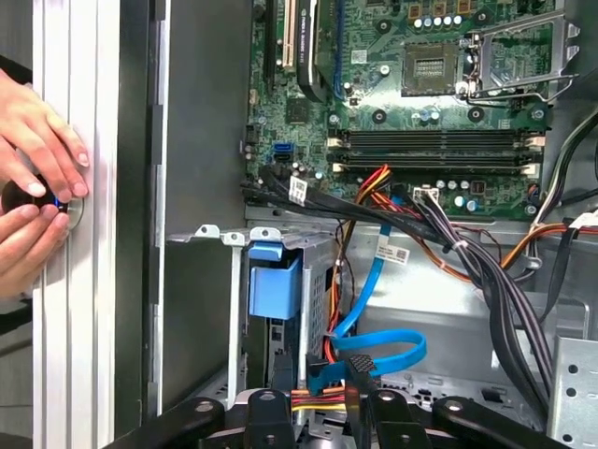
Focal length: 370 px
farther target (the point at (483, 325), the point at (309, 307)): the point at (483, 325)
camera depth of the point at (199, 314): 28 centimeters
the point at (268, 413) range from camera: 10 centimeters
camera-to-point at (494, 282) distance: 22 centimeters
